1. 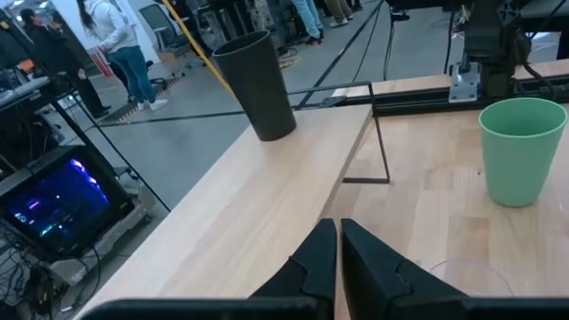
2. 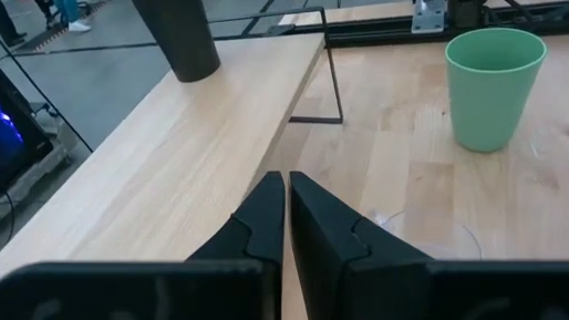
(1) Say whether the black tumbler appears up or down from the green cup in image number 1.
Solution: up
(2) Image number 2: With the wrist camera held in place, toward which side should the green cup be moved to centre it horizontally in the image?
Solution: left
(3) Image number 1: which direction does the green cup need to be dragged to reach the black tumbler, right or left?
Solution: left
